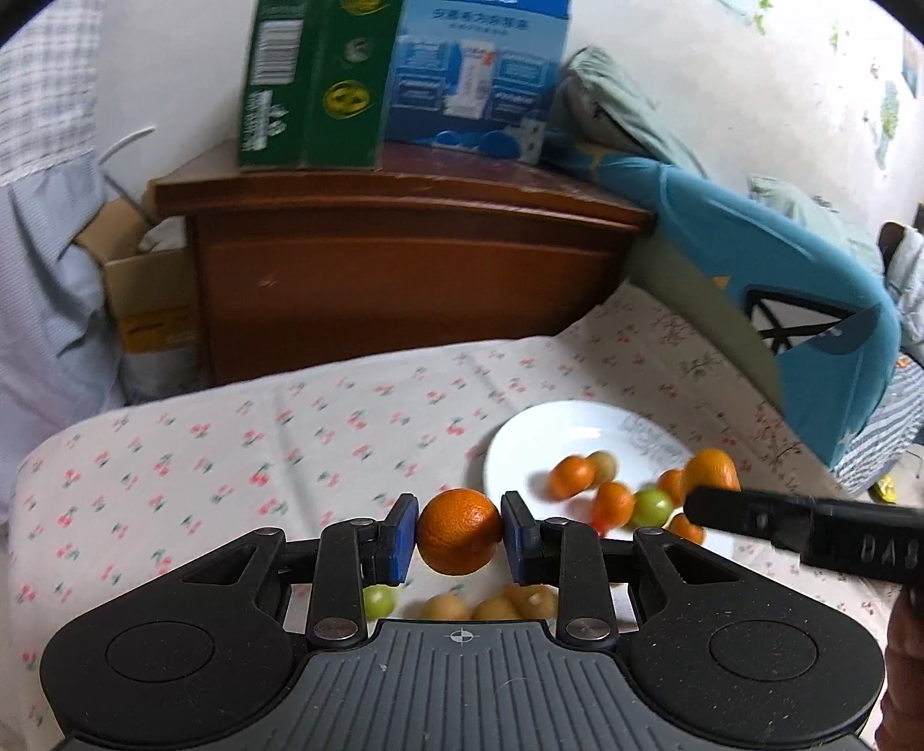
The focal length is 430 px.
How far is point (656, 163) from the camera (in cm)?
42.6
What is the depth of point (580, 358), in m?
0.461
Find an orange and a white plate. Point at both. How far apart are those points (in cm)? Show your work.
Orange: at (460, 528), depth ≈ 13.5 cm
White plate: at (553, 431), depth ≈ 34.7 cm
Offset across the image ≈ 7.7 cm
Depth offset = 34.7 - 13.5 = 21.2 cm
Total distance = sqrt(offset across the image^2 + depth offset^2) = sqrt(7.7^2 + 21.2^2) = 22.6 cm
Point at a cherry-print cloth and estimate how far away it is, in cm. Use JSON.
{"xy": [136, 491], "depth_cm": 22.8}
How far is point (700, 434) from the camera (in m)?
0.375
